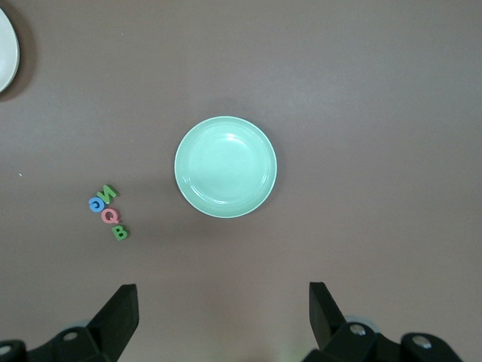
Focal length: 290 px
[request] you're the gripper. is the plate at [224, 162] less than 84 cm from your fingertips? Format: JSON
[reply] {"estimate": true}
